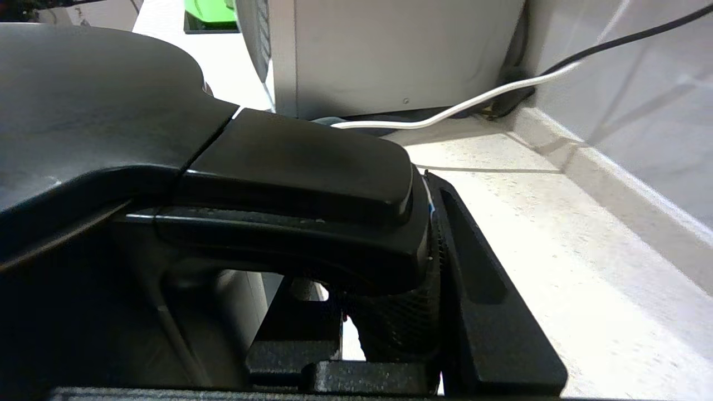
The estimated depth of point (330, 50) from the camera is 43 cm.
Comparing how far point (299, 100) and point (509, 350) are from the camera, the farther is point (299, 100).
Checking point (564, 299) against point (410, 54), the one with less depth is point (564, 299).
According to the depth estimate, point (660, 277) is 35 cm from the camera.
